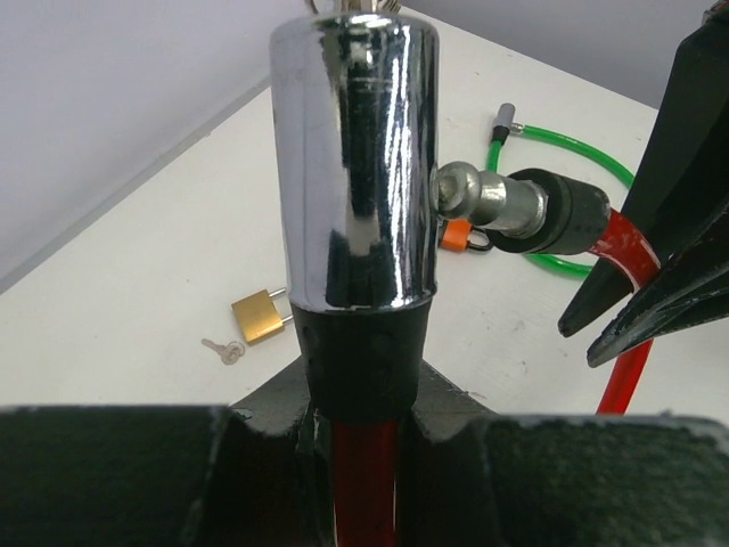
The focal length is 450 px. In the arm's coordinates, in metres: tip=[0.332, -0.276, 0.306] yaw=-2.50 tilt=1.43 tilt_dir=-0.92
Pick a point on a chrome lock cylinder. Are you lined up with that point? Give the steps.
Chrome lock cylinder: pixel (359, 160)
Where the gripper would land if lowered straight down: (373, 469)
Error right in the picture ≈ 0.002 m
Error up in the picture ≈ -0.017 m (measured in the arm's xy plane; from this camera angle, the point appears above the landing spot)
Picture right, in the arm's axes = (cos(yaw), sin(yaw)) = (cos(-2.50), sin(-2.50)) = (-0.801, -0.598)
Picture up, in the arm's axes = (-sin(yaw), cos(yaw)) = (0.598, -0.801)
Move = error right × picture right + error up × picture up = 0.002 × (-0.801, -0.598) + (-0.017) × (0.598, -0.801) = (-0.012, 0.012) m
New position = tip + move = (0.332, -0.276) + (-0.012, 0.012) = (0.320, -0.264) m
Length of the move = √((-0.012)² + 0.012²) = 0.017 m
Lined up (within 0.02 m)? 0.017 < 0.02, so yes
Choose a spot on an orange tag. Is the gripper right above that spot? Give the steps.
Orange tag: pixel (456, 236)
Where the gripper would land if lowered straight down: (373, 469)
Error right in the picture ≈ 0.089 m
Error up in the picture ≈ 0.234 m
Picture right, in the arm's axes = (cos(yaw), sin(yaw)) = (cos(-2.50), sin(-2.50)) = (-0.801, -0.598)
Picture up, in the arm's axes = (-sin(yaw), cos(yaw)) = (0.598, -0.801)
Move = error right × picture right + error up × picture up = 0.089 × (-0.801, -0.598) + 0.234 × (0.598, -0.801) = (0.069, -0.241) m
New position = tip + move = (0.332, -0.276) + (0.069, -0.241) = (0.401, -0.517) m
Length of the move = √(0.069² + (-0.241)²) = 0.251 m
Lined up (within 0.02 m)? 0.251 ≥ 0.02, so no
